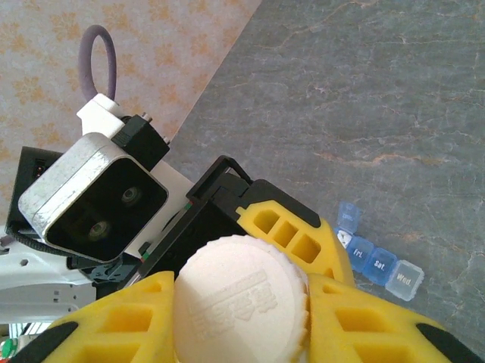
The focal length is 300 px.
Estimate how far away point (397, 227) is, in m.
0.373
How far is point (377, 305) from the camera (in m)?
0.070
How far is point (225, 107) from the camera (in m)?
0.642
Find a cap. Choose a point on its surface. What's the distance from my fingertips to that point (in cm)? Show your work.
Where the fingertips would meet: at (246, 290), depth ≈ 9.3 cm
Cap: at (239, 300), depth ≈ 7.8 cm
Forward = object depth − fingertip depth = 7.8 − 9.3 = -1.5 cm
Right of the fingertips ≈ -0.2 cm
Down from the fingertips ≈ -0.3 cm
Straight-line distance = √(forward² + right² + down²) = √((-1.5)² + (-0.2)² + (-0.3)²) = 1.5 cm
